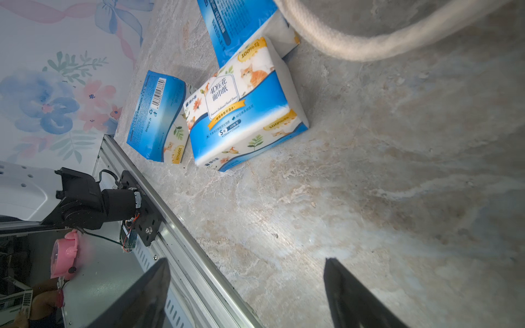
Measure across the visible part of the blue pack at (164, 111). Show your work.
True span ≈ 13.1 cm
Opposite edges: (151, 159), (175, 77)
Span in the image = √((175 − 151)² + (159 − 77)²) = 85 px
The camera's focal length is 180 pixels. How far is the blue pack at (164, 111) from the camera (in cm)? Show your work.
Depth = focal length × true span ÷ span in the image = 180 × 13.1 ÷ 85 = 27.7 cm
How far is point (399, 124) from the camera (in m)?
0.18
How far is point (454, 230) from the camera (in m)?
0.15
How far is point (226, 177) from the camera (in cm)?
28.9
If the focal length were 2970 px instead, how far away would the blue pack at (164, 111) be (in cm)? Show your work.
Depth = focal length × true span ÷ span in the image = 2970 × 13.1 ÷ 85 = 457.7 cm
